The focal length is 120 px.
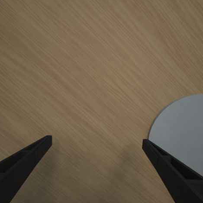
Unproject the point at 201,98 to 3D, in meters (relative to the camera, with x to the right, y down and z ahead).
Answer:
(0.104, -0.003, 0.131)

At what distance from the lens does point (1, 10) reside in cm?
11.7

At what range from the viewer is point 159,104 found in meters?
0.14

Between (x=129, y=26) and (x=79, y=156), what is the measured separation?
0.15m

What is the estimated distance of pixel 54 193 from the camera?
0.15 m

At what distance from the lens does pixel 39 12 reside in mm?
117

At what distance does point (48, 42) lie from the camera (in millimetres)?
122

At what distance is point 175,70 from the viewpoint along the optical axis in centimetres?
12.9

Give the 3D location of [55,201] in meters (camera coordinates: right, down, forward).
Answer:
(-0.058, 0.126, 0.156)

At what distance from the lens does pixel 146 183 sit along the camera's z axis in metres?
0.15

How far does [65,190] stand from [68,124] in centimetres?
8.6

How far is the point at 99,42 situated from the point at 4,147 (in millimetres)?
156

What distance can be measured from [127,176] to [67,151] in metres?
0.08

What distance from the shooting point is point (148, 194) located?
0.511 ft

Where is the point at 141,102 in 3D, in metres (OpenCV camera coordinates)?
(0.043, 0.001, 0.135)

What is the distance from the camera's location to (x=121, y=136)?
0.463 ft

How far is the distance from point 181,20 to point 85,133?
0.15 metres
